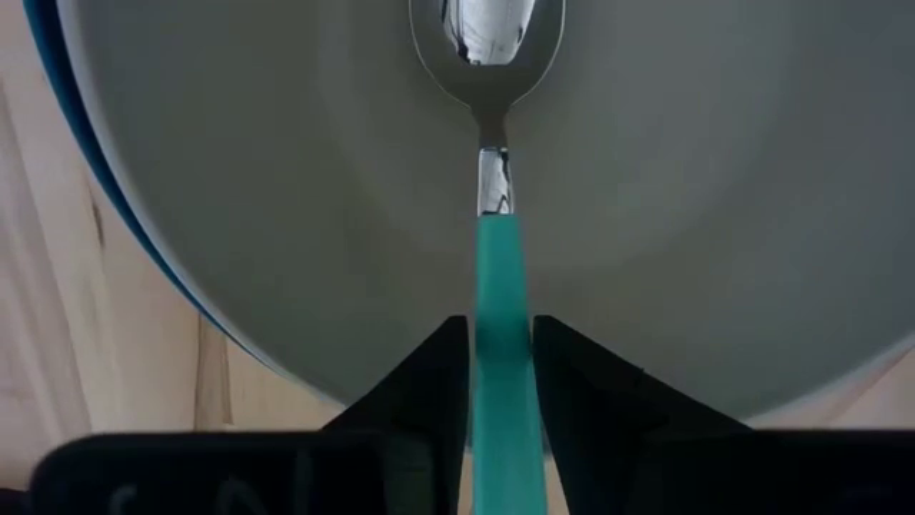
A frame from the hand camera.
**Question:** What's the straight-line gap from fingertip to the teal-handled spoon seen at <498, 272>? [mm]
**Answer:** 19 mm

